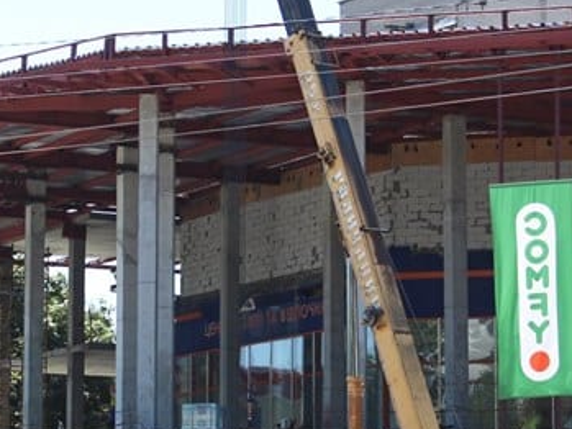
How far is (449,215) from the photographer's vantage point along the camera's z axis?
52.5 metres

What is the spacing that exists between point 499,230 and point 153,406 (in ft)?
63.2

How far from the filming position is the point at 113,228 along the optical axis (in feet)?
241

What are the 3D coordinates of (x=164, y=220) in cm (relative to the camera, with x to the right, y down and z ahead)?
(-312, 15, 5221)

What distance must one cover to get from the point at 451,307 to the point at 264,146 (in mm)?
10075

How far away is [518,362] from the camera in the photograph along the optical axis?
32099mm

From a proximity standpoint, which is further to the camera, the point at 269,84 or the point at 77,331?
the point at 77,331

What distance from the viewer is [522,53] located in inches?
1832

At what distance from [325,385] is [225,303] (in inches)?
282

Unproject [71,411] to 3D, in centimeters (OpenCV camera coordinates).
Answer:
(-756, 695, 7119)

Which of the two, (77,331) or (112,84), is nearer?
(112,84)

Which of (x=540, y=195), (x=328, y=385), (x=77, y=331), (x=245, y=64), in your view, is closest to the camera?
(x=540, y=195)

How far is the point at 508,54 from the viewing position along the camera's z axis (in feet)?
153

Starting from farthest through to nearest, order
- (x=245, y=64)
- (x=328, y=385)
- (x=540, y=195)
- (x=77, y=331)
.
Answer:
(x=77, y=331), (x=328, y=385), (x=245, y=64), (x=540, y=195)

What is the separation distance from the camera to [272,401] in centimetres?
6356

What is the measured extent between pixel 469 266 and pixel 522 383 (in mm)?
25100

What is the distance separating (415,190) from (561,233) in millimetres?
25606

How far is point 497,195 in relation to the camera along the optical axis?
33.1 meters

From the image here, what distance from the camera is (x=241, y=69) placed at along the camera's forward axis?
48721mm

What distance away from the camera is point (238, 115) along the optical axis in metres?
54.4

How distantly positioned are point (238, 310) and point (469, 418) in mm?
14491

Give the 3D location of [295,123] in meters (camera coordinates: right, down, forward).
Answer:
(0.26, -2.45, 54.73)

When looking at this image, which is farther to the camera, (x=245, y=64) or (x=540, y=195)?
(x=245, y=64)
